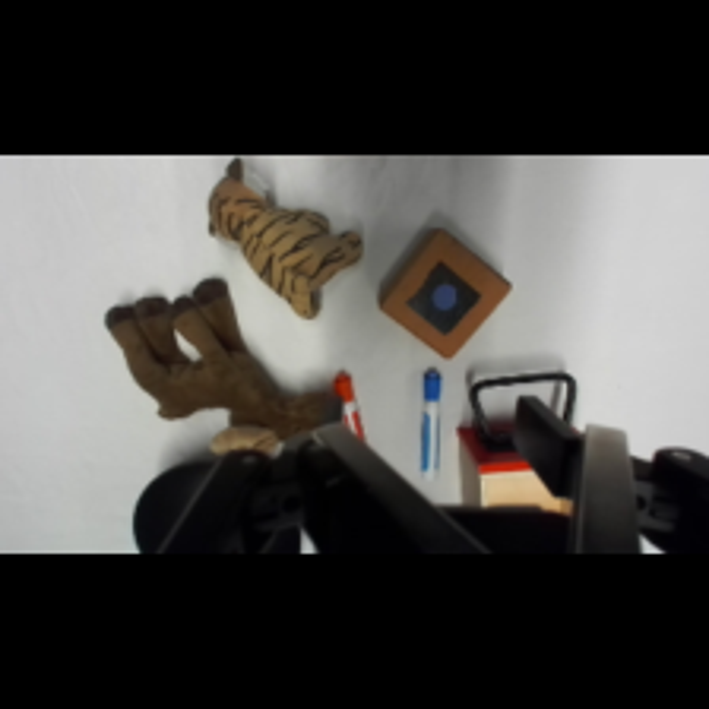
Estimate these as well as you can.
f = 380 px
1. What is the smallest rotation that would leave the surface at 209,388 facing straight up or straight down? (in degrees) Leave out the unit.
4
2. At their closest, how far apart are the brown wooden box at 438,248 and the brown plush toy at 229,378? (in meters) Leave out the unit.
0.099
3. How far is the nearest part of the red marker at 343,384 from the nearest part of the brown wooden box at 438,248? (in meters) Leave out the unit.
0.082
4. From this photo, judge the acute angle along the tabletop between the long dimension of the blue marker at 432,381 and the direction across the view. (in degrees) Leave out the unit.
87
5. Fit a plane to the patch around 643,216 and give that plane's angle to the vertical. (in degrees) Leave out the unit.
90
